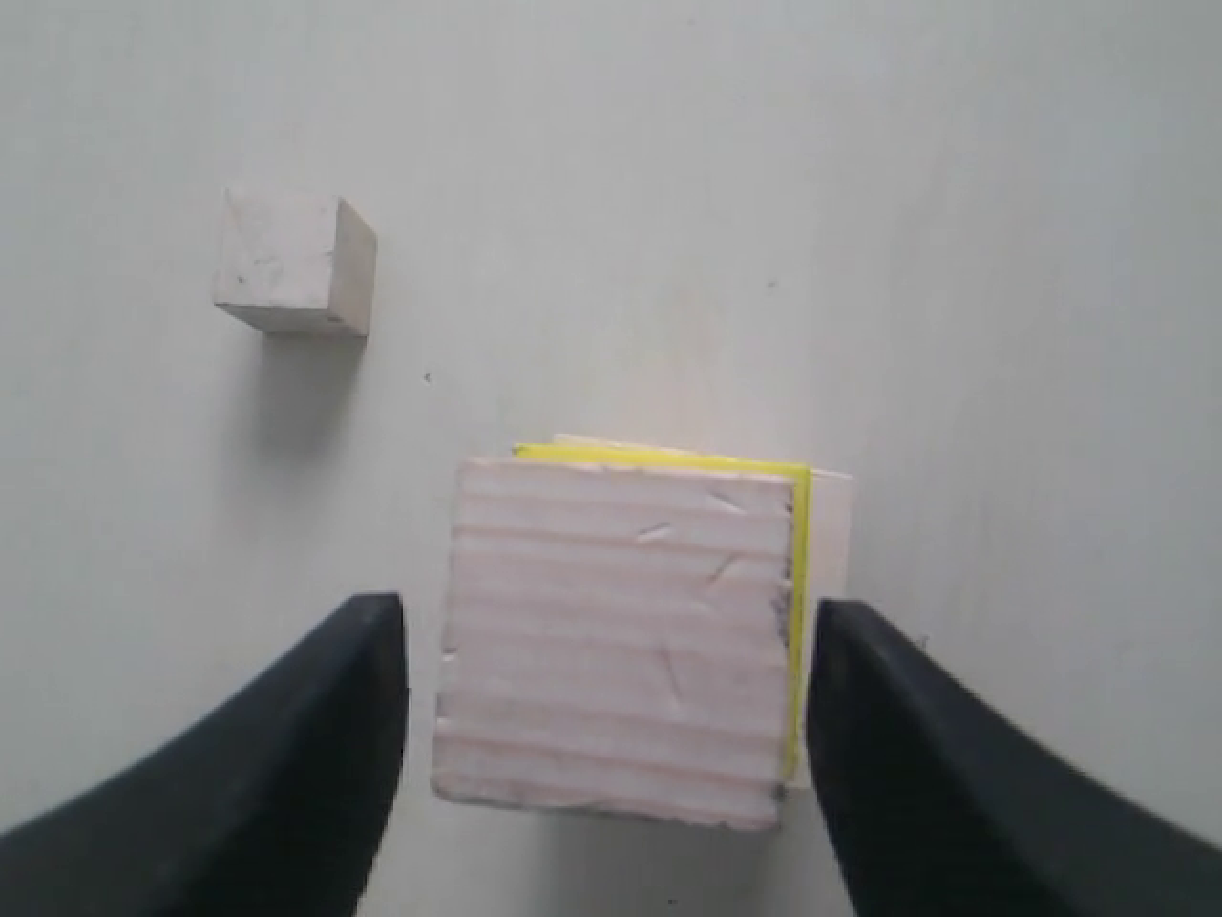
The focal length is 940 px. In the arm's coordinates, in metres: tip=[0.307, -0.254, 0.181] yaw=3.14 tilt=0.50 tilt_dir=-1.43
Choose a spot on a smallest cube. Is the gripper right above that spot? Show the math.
Smallest cube: pixel (298, 253)
Where the gripper would land: (627, 653)
Error right in the picture ≈ -0.114 m
Error up in the picture ≈ 0.109 m
Picture right, in the arm's axes = (cos(yaw), sin(yaw)) = (cos(3.14), sin(3.14)) = (-1.000, 0.002)
Picture up, in the arm's axes = (-sin(yaw), cos(yaw)) = (-0.002, -1.000)
Move = error right × picture right + error up × picture up = -0.114 × (-1.000, 0.002) + 0.109 × (-0.002, -1.000) = (0.114, -0.109) m
Goal = tip + move = (0.307, -0.254) + (0.114, -0.109) = (0.421, -0.363) m
Length of the move = √(0.114² + (-0.109)²) = 0.158 m
Lined up (within 0.02 m)? 0.158 ≥ 0.02, so no
